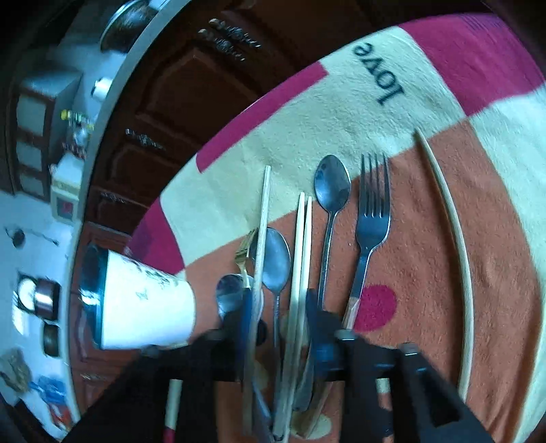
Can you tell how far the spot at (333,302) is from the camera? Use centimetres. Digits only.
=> 13.2
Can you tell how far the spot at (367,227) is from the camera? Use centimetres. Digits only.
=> 13.0
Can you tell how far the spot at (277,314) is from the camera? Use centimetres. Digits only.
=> 15.8
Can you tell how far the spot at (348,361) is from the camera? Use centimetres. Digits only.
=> 6.4
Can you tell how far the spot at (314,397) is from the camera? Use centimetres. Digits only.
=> 11.5
